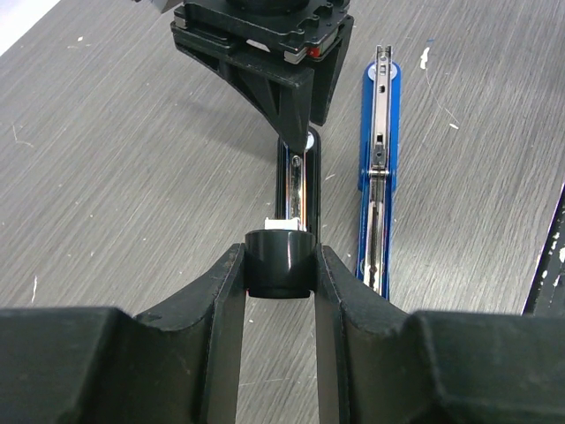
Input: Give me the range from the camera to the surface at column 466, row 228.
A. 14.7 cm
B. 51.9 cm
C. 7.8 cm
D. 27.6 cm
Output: D
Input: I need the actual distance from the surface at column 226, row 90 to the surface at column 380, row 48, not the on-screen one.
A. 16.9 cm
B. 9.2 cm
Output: A
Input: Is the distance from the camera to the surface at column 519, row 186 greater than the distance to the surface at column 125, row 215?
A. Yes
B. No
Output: B
